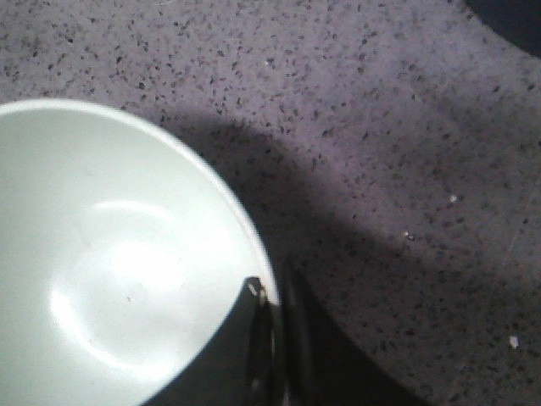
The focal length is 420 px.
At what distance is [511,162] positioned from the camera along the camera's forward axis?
15.1cm

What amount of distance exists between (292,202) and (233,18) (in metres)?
0.081

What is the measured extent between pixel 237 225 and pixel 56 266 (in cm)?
7.6

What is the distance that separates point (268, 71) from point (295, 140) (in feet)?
0.101

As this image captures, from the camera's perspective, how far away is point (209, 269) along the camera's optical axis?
0.144 metres

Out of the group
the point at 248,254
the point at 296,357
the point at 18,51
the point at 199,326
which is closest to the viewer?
the point at 296,357

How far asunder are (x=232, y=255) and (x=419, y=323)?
73 millimetres

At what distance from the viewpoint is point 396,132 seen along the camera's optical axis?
159mm

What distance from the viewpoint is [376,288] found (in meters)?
0.156

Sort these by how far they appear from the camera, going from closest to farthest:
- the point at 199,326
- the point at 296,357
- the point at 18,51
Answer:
the point at 296,357, the point at 199,326, the point at 18,51

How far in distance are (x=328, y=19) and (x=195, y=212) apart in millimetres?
94

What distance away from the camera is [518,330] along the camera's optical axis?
0.148m

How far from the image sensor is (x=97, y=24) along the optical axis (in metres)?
0.183

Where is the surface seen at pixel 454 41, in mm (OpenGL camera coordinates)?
(69, 61, -158)

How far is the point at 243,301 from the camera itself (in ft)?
0.317

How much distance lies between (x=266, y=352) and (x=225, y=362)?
0.84 inches

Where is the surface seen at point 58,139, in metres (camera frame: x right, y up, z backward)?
(-0.064, 0.019, -0.126)

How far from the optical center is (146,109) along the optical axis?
0.578ft

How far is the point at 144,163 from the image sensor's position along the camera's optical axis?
13.1 centimetres

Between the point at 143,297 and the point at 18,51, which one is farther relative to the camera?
the point at 18,51

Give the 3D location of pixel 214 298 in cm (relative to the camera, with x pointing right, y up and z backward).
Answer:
(-1.9, -3.3, -14.4)

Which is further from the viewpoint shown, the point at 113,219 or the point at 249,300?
the point at 113,219

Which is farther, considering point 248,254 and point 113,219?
point 113,219
